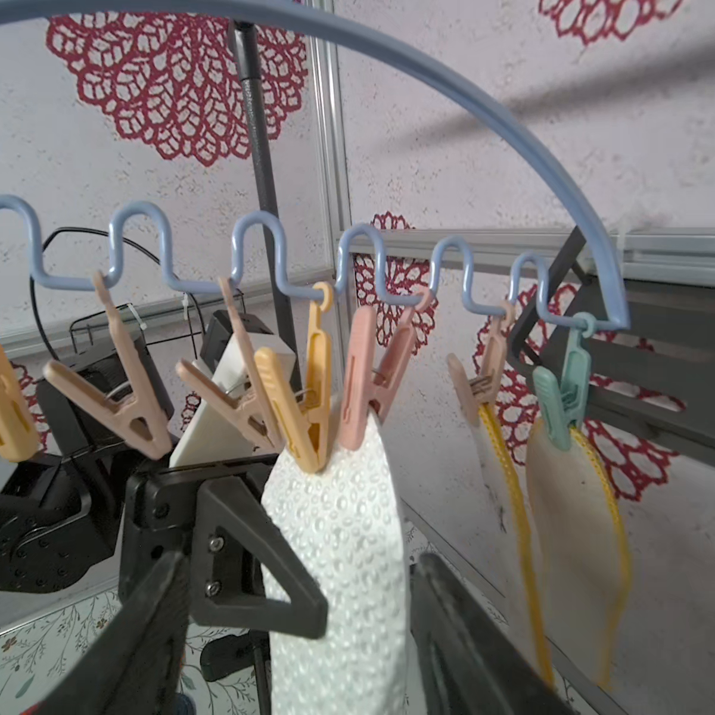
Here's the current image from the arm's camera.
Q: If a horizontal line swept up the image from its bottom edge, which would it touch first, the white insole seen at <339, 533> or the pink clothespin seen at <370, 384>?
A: the white insole
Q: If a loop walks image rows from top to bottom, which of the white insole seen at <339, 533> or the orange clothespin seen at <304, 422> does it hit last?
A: the white insole
